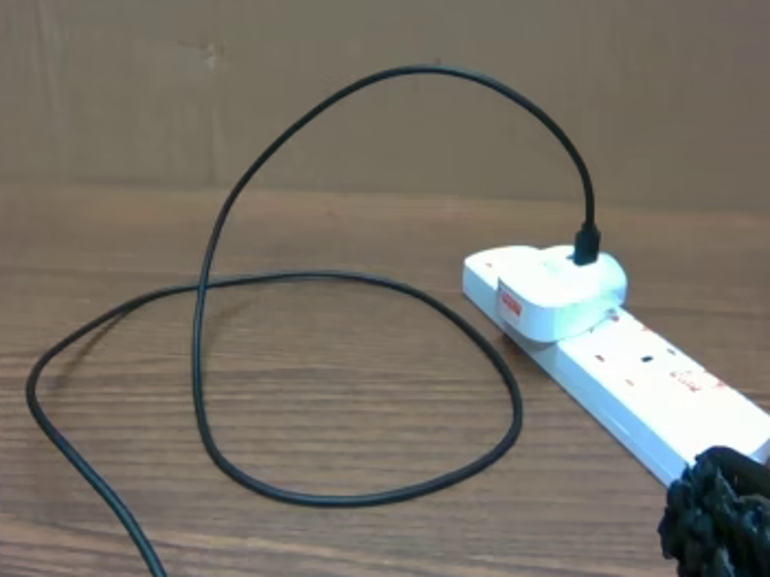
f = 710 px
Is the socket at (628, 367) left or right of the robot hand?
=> right
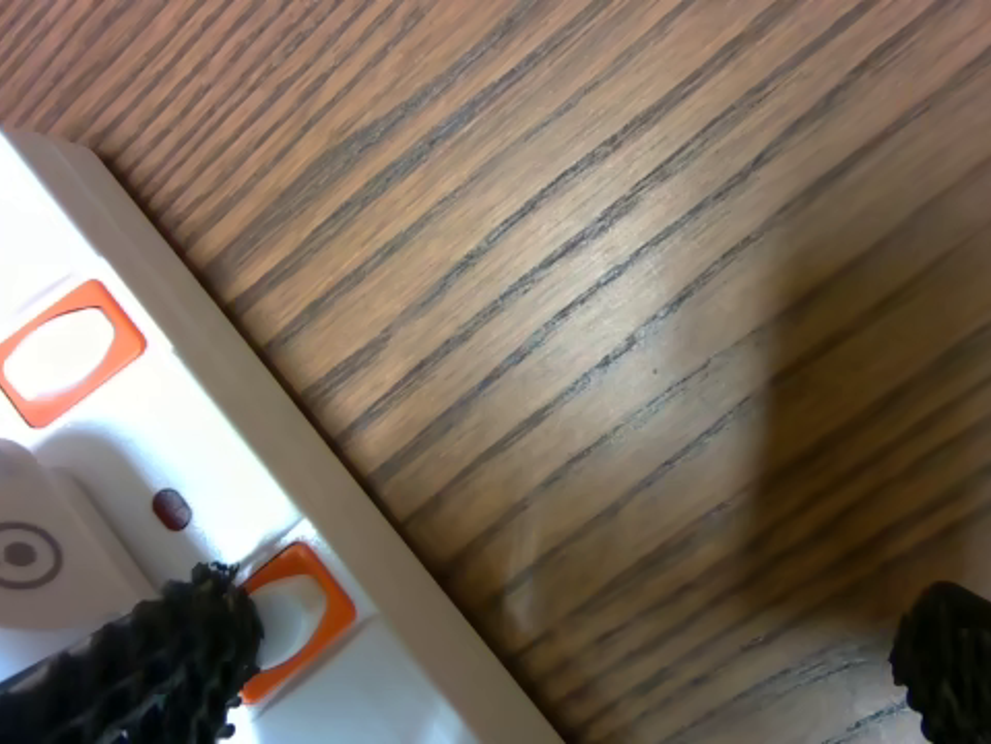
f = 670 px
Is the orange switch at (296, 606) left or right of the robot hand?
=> left
